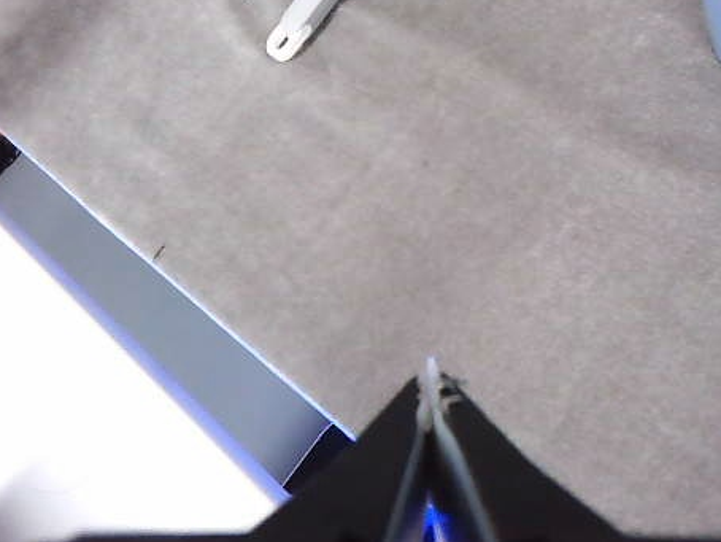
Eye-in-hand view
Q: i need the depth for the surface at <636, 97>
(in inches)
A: Around 11.9 inches.
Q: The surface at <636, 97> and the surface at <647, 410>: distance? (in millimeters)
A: Around 135 millimeters.
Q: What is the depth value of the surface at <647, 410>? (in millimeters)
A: Around 267 millimeters.
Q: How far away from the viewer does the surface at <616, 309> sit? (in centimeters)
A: Around 28.2 centimeters.
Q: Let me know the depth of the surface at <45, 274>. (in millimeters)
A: Around 417 millimeters.
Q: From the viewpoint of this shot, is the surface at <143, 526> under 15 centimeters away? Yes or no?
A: No.
